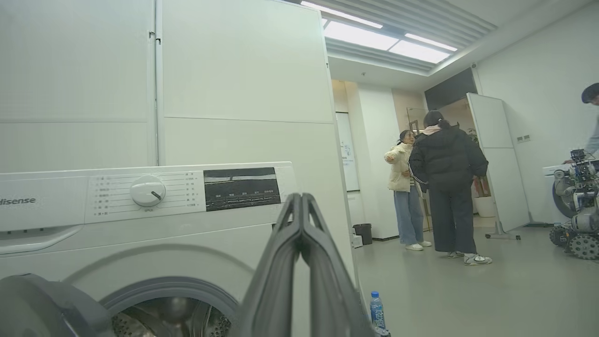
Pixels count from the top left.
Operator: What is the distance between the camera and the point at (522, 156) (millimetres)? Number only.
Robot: 2923
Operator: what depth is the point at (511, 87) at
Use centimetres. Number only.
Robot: 297.7
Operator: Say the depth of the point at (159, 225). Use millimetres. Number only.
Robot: 380
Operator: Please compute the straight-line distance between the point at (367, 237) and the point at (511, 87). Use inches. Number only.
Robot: 112.7
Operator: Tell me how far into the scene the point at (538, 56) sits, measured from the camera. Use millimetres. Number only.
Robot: 2703
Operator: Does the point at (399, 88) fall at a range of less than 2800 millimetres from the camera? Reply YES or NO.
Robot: NO.
